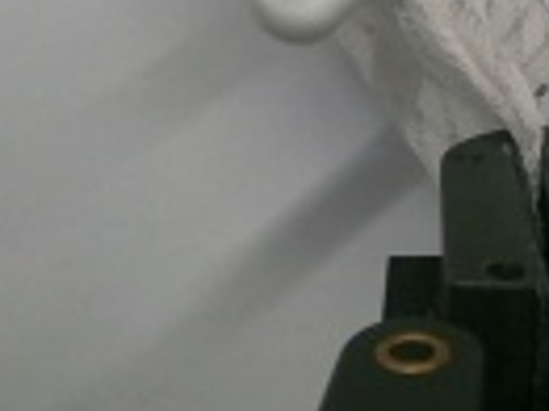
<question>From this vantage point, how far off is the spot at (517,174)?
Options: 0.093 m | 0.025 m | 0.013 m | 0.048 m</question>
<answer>0.093 m</answer>
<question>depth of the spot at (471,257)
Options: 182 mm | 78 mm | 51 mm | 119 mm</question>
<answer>78 mm</answer>
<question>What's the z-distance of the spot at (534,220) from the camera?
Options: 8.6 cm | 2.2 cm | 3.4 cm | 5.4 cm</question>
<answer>8.6 cm</answer>
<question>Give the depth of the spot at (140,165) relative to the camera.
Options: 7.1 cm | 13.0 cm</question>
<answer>13.0 cm</answer>
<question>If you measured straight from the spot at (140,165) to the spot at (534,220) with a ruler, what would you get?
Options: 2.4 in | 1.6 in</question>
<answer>2.4 in</answer>
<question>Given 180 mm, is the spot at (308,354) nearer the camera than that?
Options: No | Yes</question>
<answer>Yes</answer>
